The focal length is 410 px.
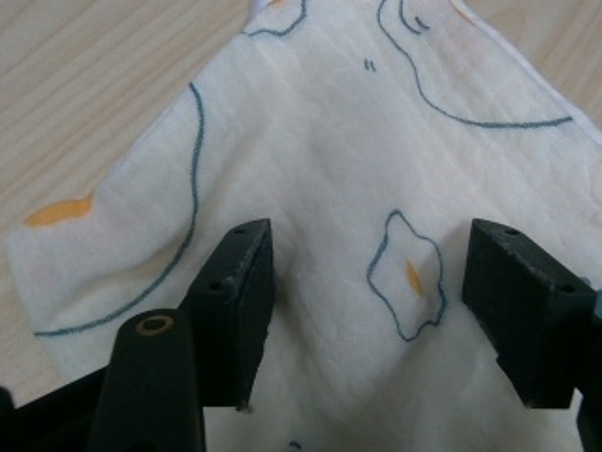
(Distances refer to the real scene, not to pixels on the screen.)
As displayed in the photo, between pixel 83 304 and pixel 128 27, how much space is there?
98 millimetres

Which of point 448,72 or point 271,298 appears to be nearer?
point 271,298

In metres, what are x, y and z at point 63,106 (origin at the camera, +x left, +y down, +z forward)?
(0.076, -0.038, 0.138)

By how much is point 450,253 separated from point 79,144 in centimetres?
11.6

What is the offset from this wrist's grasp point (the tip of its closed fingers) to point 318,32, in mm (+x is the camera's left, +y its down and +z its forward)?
(14, -65, 9)

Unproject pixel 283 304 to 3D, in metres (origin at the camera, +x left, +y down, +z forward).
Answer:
(0.004, 0.018, 0.095)

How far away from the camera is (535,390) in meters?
0.07

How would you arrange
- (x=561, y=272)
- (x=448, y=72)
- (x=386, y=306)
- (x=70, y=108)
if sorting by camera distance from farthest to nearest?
(x=70, y=108)
(x=448, y=72)
(x=386, y=306)
(x=561, y=272)

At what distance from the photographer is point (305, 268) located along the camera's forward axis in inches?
3.79

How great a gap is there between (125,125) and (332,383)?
102 millimetres

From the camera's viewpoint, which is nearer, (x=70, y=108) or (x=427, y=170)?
(x=427, y=170)

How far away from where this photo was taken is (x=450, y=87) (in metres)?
0.11

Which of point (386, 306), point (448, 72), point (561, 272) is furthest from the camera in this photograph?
point (448, 72)

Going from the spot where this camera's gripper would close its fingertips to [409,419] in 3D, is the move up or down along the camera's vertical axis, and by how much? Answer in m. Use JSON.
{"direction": "down", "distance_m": 0.033}

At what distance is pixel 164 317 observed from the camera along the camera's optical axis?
67 millimetres

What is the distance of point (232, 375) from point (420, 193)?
0.06 metres

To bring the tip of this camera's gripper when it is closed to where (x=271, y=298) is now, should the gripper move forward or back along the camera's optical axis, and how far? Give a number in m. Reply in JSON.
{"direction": "back", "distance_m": 0.020}

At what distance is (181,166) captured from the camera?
4.24 inches

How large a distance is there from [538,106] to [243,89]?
0.08m

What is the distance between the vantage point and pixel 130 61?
141mm

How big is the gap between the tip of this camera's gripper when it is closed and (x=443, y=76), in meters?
0.05

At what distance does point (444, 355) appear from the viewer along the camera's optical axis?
86 mm

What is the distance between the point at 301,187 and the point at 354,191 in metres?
0.01

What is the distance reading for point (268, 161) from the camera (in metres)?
0.10

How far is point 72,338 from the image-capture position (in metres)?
0.10

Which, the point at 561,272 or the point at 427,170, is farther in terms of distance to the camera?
the point at 427,170

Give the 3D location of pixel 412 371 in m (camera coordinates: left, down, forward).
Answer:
(-0.024, 0.032, 0.086)
